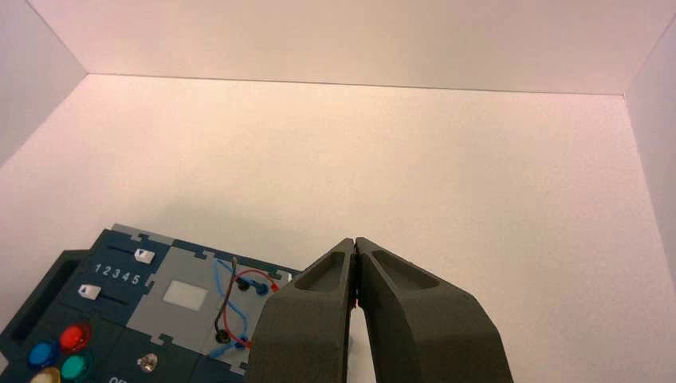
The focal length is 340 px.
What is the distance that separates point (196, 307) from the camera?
371 millimetres

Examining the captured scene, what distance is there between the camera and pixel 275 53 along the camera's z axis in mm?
647

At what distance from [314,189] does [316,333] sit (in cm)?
46.7

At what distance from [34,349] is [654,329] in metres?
0.673

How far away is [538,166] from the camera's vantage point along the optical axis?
1.660 feet

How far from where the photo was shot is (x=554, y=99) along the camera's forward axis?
22.64 inches

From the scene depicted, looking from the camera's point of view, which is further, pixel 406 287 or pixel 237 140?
pixel 237 140

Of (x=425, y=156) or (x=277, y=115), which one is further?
(x=277, y=115)

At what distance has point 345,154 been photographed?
56.6 centimetres

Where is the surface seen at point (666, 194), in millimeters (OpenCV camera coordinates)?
(419, 6, 428)

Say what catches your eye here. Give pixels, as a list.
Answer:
- red wire (225, 326)

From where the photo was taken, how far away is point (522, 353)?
0.375 m

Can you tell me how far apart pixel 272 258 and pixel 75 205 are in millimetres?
384

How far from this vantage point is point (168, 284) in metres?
0.390

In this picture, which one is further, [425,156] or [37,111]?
[37,111]

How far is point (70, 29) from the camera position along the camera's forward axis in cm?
71.4

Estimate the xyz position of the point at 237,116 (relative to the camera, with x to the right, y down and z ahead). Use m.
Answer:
(-0.192, -0.142, 0.655)

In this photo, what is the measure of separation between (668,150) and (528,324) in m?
0.298
